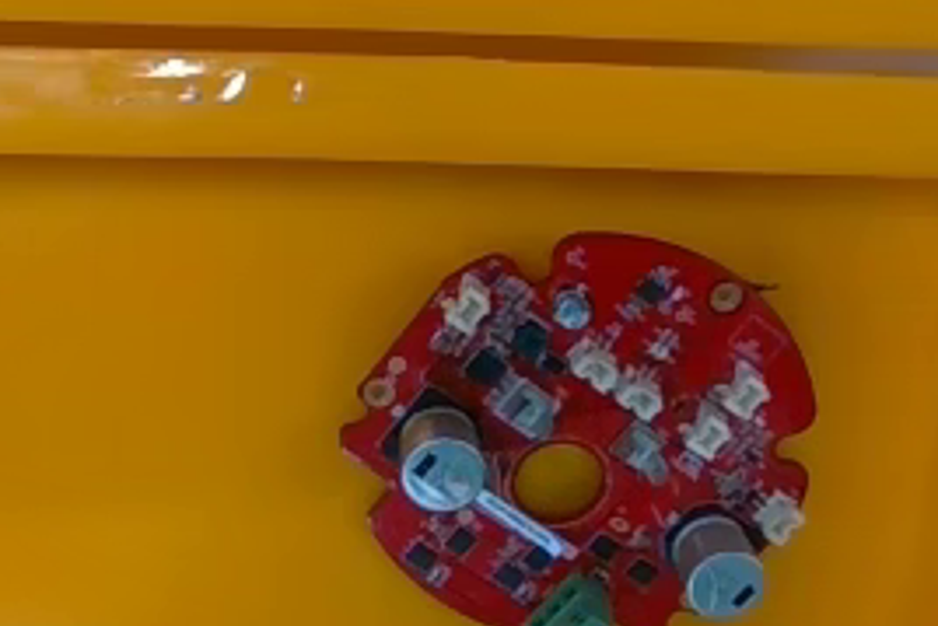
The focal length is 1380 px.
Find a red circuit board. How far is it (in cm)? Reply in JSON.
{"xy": [687, 326], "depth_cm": 26.6}
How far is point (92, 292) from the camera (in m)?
0.267
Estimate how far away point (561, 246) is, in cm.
26.1
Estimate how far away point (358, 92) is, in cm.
19.7
